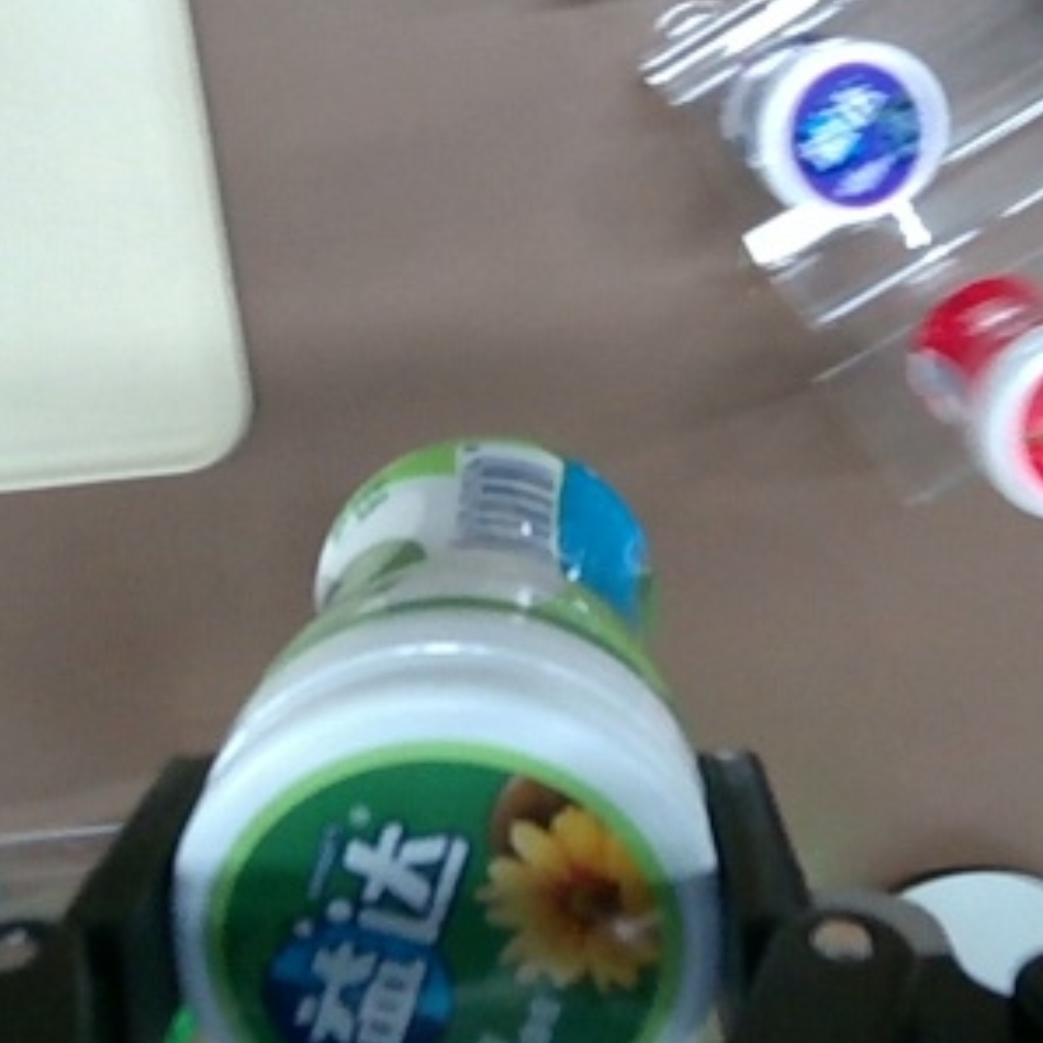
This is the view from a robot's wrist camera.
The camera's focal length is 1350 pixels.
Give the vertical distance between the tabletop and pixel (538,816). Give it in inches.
18.5

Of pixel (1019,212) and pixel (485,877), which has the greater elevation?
pixel (485,877)

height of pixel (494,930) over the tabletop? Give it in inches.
18.5

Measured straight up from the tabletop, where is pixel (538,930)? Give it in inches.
18.5

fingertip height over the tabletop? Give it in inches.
17.4

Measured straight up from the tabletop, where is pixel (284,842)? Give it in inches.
18.4

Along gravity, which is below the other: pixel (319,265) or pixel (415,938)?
pixel (319,265)

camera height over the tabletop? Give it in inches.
22.8

